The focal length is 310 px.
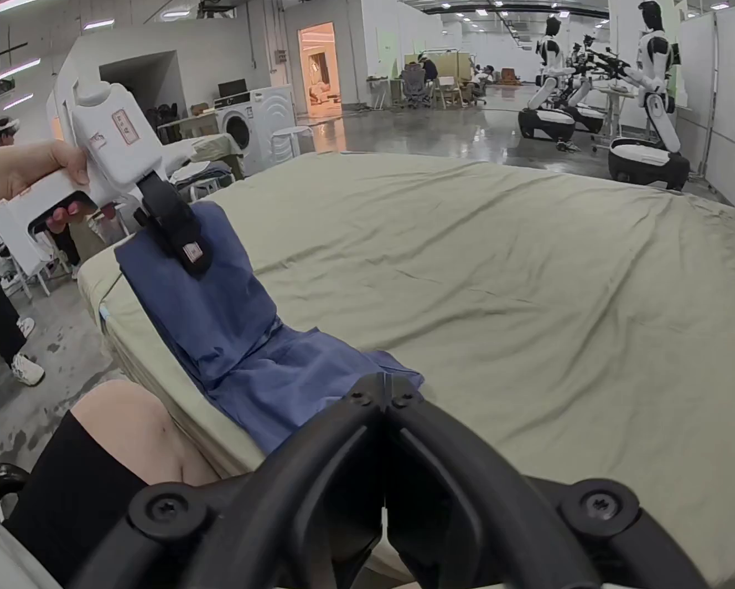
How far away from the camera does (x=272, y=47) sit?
5.964 metres

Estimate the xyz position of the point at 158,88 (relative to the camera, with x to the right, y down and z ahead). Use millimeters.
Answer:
(-5127, -4622, 5326)

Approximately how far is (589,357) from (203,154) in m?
2.218

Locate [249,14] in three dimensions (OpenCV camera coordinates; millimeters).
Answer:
(-3106, -6792, 5341)

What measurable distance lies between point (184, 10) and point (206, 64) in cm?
166.9

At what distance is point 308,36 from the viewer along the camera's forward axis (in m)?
6.081

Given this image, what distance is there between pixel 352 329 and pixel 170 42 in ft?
26.150

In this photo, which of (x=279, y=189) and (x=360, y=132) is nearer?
(x=279, y=189)

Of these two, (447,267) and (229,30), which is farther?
(229,30)

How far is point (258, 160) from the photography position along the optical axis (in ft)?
8.845

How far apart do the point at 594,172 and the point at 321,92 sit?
709.8cm

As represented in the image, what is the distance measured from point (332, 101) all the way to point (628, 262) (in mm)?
8290

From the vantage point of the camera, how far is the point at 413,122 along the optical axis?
4.833m

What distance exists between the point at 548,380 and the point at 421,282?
255 millimetres

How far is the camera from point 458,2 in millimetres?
5410

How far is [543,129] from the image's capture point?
301.8cm

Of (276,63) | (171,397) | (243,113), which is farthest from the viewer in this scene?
(276,63)

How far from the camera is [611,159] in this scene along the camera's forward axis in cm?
189.2

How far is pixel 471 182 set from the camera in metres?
0.868

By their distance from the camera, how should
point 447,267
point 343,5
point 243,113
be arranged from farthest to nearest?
point 343,5, point 243,113, point 447,267

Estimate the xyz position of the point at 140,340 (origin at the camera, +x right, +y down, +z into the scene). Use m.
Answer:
(-0.391, 0.094, 0.457)

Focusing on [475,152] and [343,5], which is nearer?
[475,152]

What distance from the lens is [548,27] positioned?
2.351 meters
